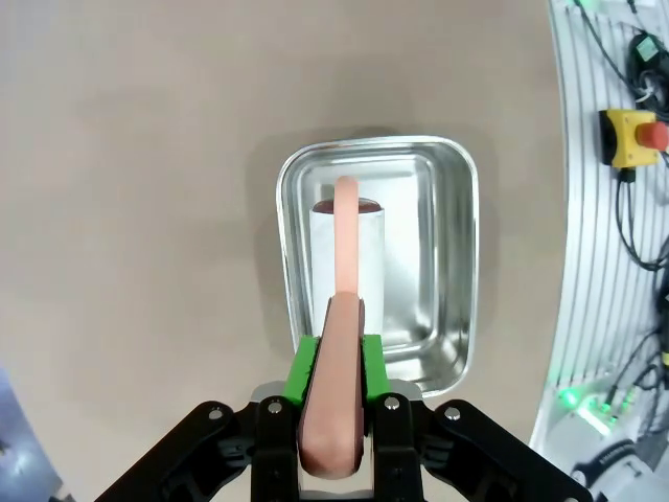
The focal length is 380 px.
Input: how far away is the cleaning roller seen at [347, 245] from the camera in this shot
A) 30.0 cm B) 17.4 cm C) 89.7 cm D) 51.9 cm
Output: B
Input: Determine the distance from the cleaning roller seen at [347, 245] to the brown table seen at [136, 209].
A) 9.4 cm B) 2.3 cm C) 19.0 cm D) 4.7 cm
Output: C
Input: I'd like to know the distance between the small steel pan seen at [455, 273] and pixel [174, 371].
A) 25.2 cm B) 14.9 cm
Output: A
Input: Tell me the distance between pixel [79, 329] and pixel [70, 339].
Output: 1.8 cm.
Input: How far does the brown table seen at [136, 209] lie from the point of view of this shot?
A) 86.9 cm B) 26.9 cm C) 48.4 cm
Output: B
